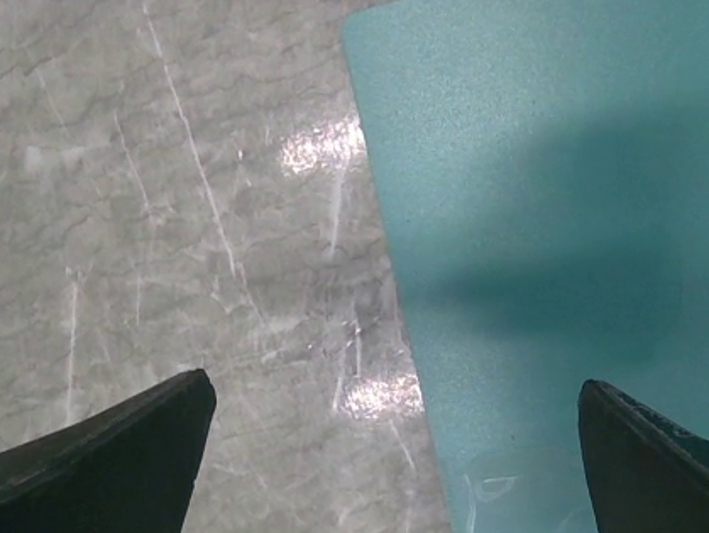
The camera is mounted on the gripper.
The distance from the camera to pixel [576, 175] is 0.199 meters.
Pixel [501, 280] lies at roughly 0.209 meters from the camera.
Looking through the camera, pixel [422, 445] is about 0.224 meters away.
From the camera, pixel [252, 214] is more distant than pixel [648, 493] by 0.126 meters.
The camera sees pixel [281, 210] at a depth of 0.222 meters.
